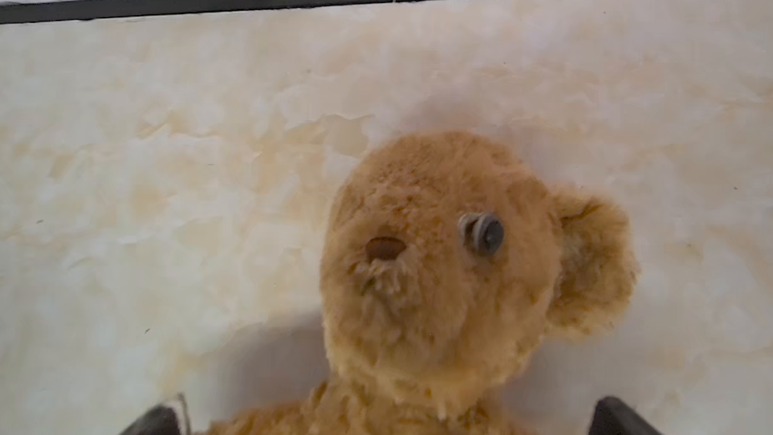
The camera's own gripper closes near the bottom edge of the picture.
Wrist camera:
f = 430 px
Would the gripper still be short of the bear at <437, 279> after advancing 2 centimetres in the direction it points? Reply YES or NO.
YES.
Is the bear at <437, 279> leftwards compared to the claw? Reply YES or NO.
NO.
